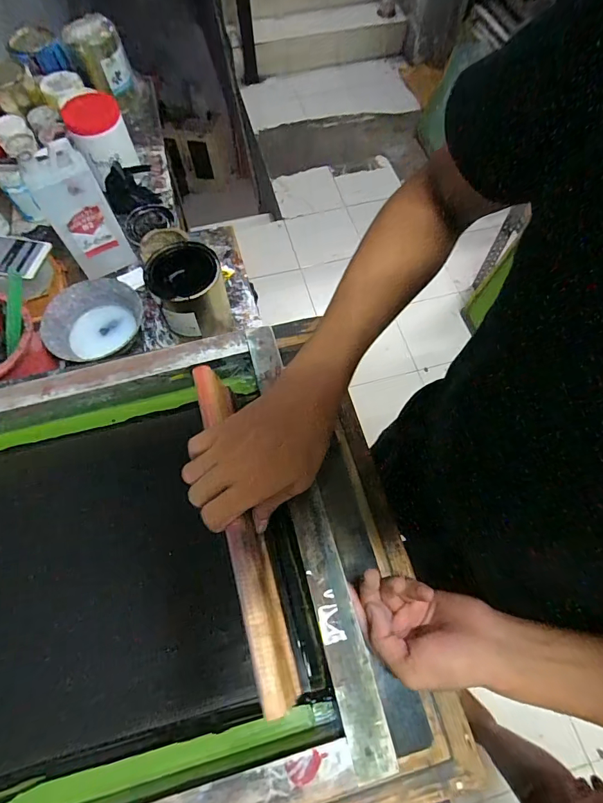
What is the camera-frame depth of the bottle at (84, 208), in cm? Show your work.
Edge pixels: (43, 147), (112, 274)
Actual span parallel to the image plane ≈ 24.1 cm
Span in pixels = √((112 − 43)² + (274 − 147)²) = 145 px
Focal length ≈ 410 px
Distance = focal length × actual span / span in pixels = 410 × 24.1 / 145 = 68.1 cm
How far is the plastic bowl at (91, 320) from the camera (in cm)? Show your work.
Edge pixels: (41, 321), (142, 321)
Actual span parallel to the image plane ≈ 16.5 cm
Span in pixels = 142 − 41 = 101 px
Distance = focal length × actual span / span in pixels = 410 × 16.5 / 101 = 67.0 cm
